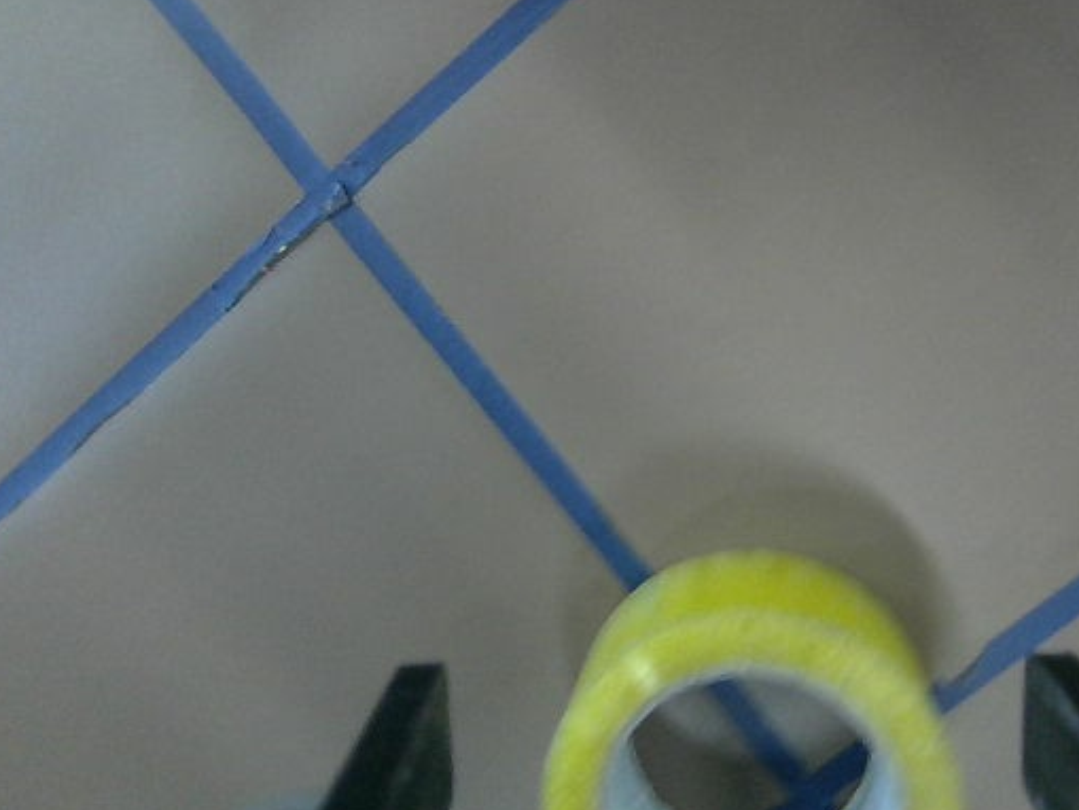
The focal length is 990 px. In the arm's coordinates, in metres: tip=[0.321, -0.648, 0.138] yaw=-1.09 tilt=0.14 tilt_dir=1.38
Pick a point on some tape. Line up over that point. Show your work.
Tape: at (764, 615)
Spot straight below the gripper: (748, 507)
Gap right in the image ≈ 0.005 m
Gap up in the image ≈ -0.018 m
Image right, in the arm's axes = (cos(yaw), sin(yaw)) = (cos(-1.09), sin(-1.09)) = (0.462, -0.887)
Image up, in the arm's axes = (-sin(yaw), cos(yaw)) = (0.887, 0.462)
Move = gap right * image right + gap up * image up = 0.005 * (0.462, -0.887) + (-0.018) * (0.887, 0.462) = (-0.014, -0.013) m
Goal = tip + move = (0.321, -0.648) + (-0.014, -0.013) = (0.307, -0.661) m
Distance to move = sqrt((-0.014)^2 + (-0.013)^2) = 0.019 m
Already lined up (within 0.02 m)? 0.019 < 0.02, so yes
